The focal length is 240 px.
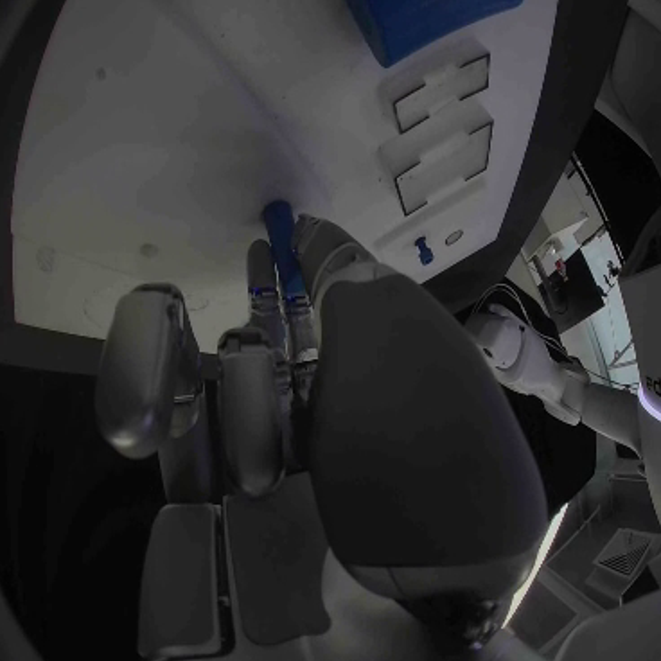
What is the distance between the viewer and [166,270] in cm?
12.6

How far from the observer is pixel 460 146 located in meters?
0.112

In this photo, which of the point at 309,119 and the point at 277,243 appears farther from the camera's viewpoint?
the point at 277,243

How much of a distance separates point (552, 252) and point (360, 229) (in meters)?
1.851

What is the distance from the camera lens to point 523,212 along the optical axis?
0.837 feet

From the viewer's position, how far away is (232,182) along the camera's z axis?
9.9 cm

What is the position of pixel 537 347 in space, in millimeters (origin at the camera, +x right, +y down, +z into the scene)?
(402, 29, 361)

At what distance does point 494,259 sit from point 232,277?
442 mm

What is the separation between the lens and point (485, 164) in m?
0.126

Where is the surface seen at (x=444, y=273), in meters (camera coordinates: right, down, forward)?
(0.179, -0.071, 0.348)

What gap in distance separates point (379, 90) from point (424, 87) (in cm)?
2.2

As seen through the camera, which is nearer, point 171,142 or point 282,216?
point 171,142

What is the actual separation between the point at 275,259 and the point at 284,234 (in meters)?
0.014

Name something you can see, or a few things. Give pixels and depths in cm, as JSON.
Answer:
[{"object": "small blue peg", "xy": [281, 230], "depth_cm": 11.9}]

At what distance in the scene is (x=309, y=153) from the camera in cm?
11.4

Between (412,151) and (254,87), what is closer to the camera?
(254,87)

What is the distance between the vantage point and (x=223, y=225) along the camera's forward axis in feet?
0.385

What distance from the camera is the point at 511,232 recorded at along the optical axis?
11.75 inches
